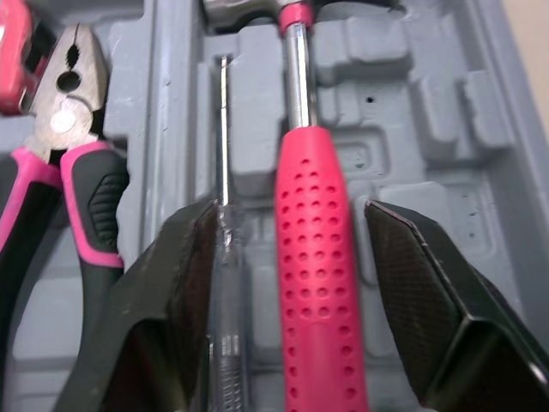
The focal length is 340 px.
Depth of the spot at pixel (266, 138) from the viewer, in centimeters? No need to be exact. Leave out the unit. 12
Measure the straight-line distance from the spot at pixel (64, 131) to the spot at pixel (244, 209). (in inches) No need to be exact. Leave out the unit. 3
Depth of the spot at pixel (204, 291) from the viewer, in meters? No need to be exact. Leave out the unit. 0.09
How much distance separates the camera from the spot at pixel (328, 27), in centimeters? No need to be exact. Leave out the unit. 13
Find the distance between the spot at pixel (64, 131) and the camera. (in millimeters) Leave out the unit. 122
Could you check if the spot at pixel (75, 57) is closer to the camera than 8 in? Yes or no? Yes.
